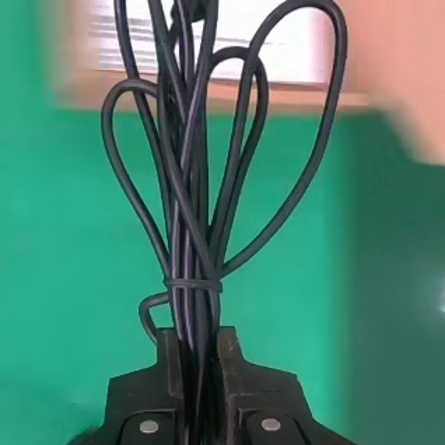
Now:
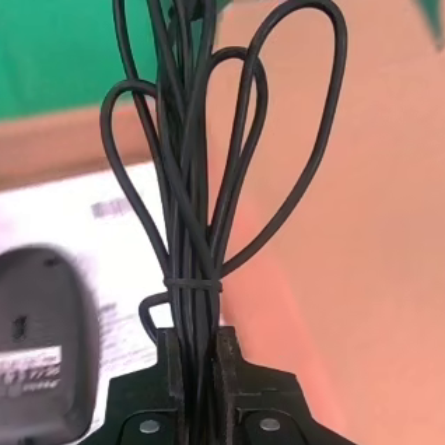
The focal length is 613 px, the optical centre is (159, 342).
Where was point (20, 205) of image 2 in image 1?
out of view
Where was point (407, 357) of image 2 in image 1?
out of view
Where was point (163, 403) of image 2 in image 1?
on the gripper
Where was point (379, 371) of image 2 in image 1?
out of view
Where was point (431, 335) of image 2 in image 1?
out of view
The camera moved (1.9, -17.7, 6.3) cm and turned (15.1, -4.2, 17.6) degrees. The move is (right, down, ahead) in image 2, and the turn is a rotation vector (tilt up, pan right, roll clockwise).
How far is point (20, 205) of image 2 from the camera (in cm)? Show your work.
Same point in image 1: out of view, so can't triangulate
Depth by eye: about 32.7 cm
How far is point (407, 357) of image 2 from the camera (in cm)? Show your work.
Same point in image 1: out of view, so can't triangulate
Depth by eye: about 32.6 cm
